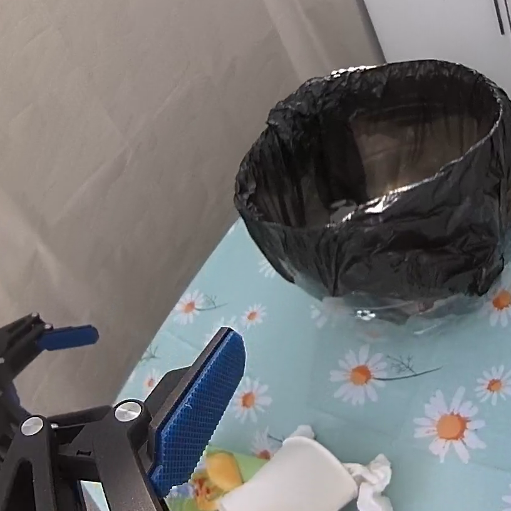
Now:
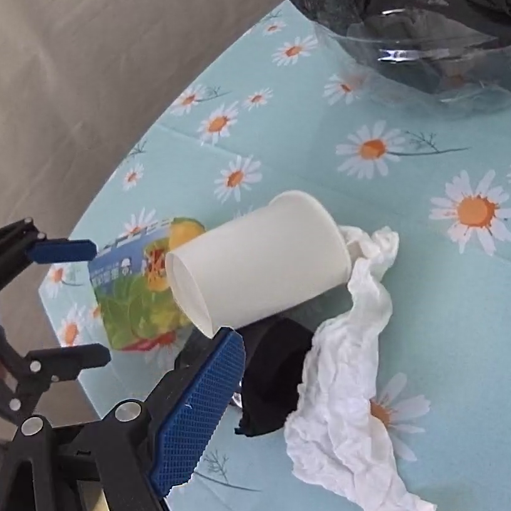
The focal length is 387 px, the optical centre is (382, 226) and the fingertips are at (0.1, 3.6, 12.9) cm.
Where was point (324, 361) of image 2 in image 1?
out of view
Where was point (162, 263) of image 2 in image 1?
[207, 491]
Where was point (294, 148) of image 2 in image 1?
[294, 373]
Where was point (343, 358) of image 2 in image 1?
out of view
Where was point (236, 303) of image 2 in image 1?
out of view
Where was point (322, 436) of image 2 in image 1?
out of view
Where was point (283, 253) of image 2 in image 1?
[304, 493]
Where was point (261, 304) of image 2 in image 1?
out of view
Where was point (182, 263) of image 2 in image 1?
[227, 509]
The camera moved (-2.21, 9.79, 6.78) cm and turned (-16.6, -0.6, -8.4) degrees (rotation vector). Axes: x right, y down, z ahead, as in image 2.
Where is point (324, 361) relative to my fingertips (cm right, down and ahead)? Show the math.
In image 1: out of view, so can't triangulate
Depth ≈ 20.3 cm
Right of the camera ≈ -3.2 cm
Down from the camera ≈ 7.4 cm
Offset = (right, down, depth) - fingertips = (-3.2, 7.4, 20.3) - (0.1, 3.6, 12.9) = (-3.3, 3.8, 7.4) cm
Between the fingers? no
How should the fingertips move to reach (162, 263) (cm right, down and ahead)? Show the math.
In image 1: (207, 491)
Lens distortion: too large to triangulate
Depth ≈ 23.4 cm
Right of the camera ≈ -15.1 cm
Down from the camera ≈ 2.6 cm
Offset = (right, down, depth) - fingertips = (-15.1, 2.6, 23.4) - (0.1, 3.6, 12.9) = (-15.2, -1.0, 10.5) cm
Between the fingers? no
